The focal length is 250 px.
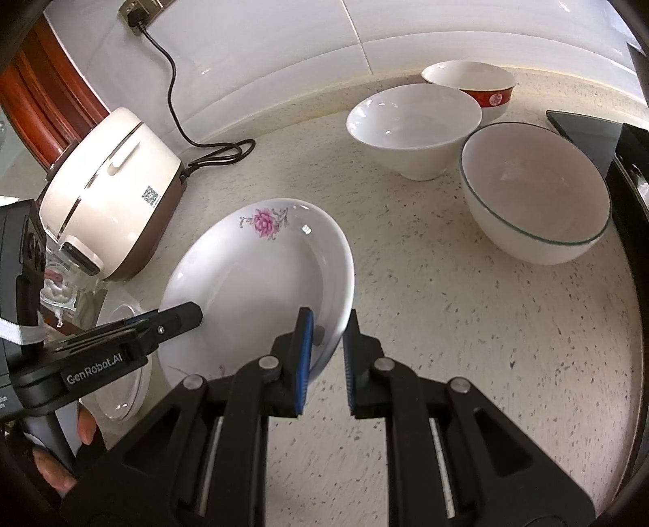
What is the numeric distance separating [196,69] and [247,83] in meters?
0.10

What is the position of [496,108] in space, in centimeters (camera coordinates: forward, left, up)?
(18.1, -18.1, 15.5)

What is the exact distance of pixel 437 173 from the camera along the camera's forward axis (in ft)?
0.62

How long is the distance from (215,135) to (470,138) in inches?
18.29

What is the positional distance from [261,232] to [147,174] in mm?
284

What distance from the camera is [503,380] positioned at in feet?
0.36

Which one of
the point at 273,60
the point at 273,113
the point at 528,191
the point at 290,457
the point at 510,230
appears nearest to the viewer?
the point at 510,230

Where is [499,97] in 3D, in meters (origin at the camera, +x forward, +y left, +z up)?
(0.166, -0.177, 0.161)

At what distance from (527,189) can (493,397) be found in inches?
6.94

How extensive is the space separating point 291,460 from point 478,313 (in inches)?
6.43

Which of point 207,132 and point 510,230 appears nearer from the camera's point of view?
point 510,230

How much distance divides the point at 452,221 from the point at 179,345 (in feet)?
0.75

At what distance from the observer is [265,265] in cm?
17.8

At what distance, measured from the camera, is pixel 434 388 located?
68mm

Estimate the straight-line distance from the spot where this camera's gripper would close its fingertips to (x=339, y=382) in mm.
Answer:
54

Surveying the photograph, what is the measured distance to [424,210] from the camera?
0.20 m

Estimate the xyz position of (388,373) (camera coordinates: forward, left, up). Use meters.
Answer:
(0.073, -0.021, -0.038)

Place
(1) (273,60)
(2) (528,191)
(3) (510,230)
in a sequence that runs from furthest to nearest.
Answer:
(1) (273,60) → (2) (528,191) → (3) (510,230)

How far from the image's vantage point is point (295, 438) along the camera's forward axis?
14.0 cm

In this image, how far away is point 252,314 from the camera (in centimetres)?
16.4

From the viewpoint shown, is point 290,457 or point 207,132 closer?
point 290,457

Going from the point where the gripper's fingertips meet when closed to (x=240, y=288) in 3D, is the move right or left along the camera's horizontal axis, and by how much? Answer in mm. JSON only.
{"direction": "left", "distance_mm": 62}

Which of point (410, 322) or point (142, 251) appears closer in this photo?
point (410, 322)

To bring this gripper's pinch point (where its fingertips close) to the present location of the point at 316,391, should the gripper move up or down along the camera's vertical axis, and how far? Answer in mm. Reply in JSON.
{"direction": "down", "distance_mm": 57}

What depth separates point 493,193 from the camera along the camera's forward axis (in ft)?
0.57

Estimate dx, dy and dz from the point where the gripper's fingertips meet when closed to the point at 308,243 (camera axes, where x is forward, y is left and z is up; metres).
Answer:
(0.038, 0.012, 0.045)

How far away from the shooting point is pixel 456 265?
16.6cm
